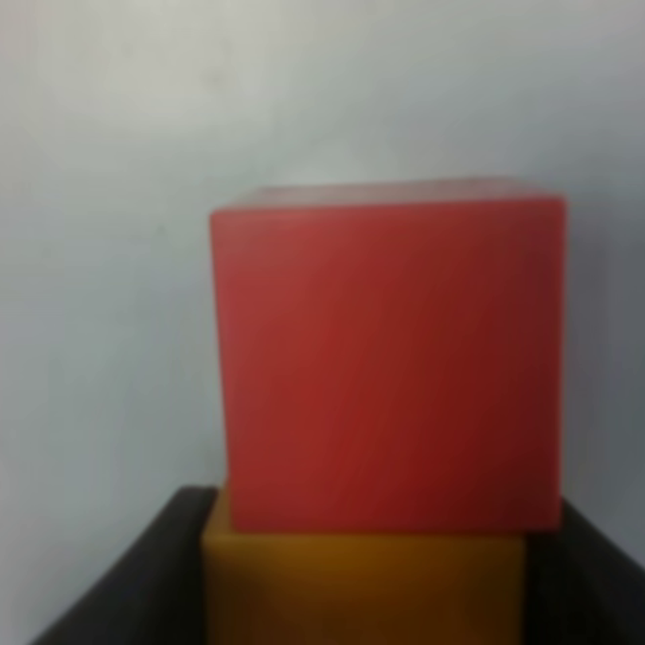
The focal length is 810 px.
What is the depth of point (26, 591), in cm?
13.9
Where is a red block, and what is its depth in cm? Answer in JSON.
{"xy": [390, 390], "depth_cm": 9.2}
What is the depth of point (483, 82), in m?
0.122
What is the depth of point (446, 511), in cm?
9.6
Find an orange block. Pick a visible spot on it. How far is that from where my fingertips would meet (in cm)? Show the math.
Where the fingertips would meet: at (351, 535), depth ≈ 12.0 cm
Orange block: at (363, 585), depth ≈ 9.9 cm
Ahead = object depth - fingertip depth = 9.9 - 12.0 = -2.1 cm
Right of the fingertips ≈ 0.1 cm
Down from the fingertips ≈ 0.1 cm
Distance = sqrt(ahead^2 + right^2 + down^2) = sqrt((-2.1)^2 + 0.1^2 + 0.1^2) = 2.1 cm
